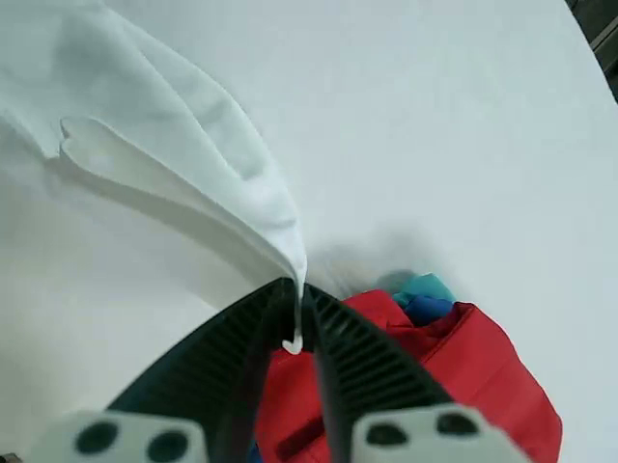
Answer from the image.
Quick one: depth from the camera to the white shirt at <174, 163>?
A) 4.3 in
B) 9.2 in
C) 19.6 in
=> B
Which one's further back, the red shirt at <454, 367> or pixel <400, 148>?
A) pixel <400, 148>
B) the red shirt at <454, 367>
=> A
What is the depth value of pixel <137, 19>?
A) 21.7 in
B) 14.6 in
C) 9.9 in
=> C
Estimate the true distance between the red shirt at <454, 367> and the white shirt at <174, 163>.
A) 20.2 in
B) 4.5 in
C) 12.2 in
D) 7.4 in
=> D
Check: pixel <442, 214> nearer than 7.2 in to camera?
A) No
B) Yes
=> A
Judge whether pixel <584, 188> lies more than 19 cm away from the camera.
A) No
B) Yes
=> B
